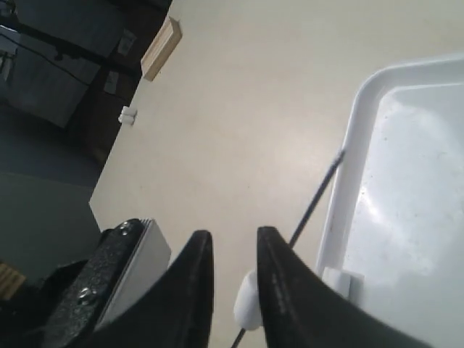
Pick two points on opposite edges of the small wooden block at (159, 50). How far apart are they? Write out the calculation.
Actual span ≈ 11.8 cm
Edge pixels: (143, 77), (177, 22)
Span in pixels = √((177 − 143)² + (77 − 22)²) = 65 px
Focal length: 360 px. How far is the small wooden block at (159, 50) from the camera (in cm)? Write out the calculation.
Depth = focal length × actual span / span in pixels = 360 × 11.8 / 65 = 65.4 cm
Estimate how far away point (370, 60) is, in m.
0.30
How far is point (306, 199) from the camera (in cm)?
31.7
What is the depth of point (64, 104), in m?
1.59
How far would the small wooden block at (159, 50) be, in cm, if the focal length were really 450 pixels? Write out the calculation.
Depth = focal length × actual span / span in pixels = 450 × 11.8 / 65 = 81.7 cm
